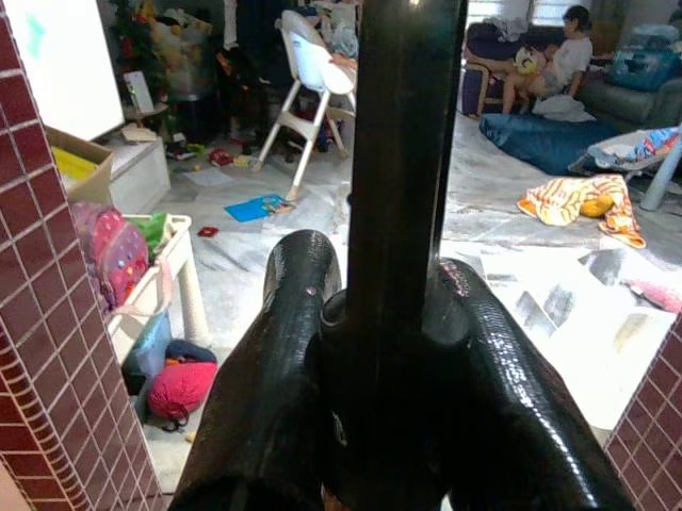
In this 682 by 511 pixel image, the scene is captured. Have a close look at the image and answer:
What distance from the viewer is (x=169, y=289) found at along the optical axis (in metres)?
0.94

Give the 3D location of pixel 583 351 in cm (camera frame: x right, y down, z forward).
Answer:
(64.3, 26.0, 116.0)

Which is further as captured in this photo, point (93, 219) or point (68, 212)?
point (93, 219)

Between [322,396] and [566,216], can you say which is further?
[566,216]

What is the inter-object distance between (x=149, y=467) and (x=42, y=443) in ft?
1.07

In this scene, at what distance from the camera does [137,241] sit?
85.7 cm

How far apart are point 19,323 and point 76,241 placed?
13.0 centimetres

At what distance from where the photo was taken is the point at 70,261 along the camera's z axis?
51.5cm

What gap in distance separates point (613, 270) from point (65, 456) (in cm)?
174.1

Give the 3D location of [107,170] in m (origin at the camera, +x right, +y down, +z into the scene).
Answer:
(-0.521, -0.186, 0.952)

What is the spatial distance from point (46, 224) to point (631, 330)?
4.230 ft

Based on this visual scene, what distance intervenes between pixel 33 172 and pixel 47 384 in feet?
0.75

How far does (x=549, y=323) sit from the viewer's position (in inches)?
52.87

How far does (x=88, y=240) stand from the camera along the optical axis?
2.462ft

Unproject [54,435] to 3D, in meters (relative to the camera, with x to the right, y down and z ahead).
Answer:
(-0.326, 0.204, 0.489)

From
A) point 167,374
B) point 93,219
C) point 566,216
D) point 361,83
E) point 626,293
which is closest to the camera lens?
point 361,83

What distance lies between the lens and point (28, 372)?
1.448ft

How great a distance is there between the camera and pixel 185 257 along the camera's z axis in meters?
1.05

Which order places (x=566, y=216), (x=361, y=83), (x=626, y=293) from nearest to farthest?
(x=361, y=83) → (x=626, y=293) → (x=566, y=216)

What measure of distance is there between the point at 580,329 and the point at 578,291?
1.212 feet

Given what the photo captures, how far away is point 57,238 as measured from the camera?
48.6 centimetres

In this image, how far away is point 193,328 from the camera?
1.16 metres

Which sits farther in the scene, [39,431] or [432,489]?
[39,431]
